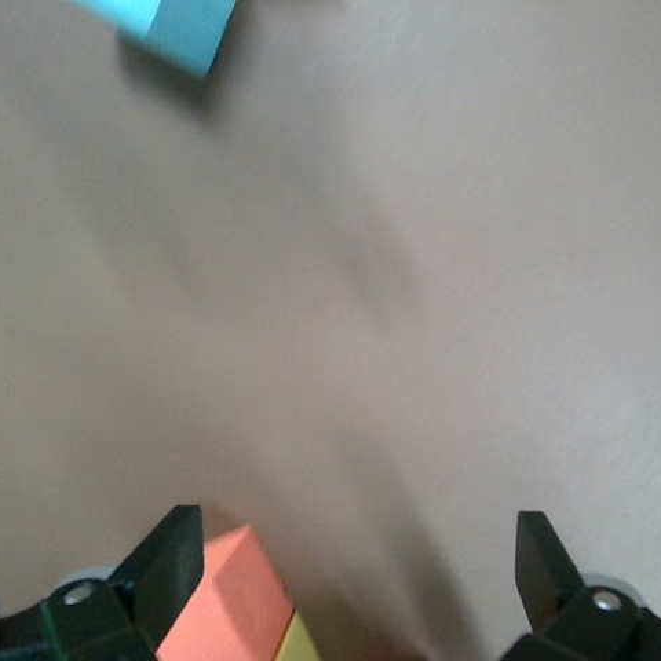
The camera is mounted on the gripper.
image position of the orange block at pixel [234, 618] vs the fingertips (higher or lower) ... lower
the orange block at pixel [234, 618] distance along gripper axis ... 0.108 m
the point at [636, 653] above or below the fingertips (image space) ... below
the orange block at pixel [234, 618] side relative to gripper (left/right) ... left
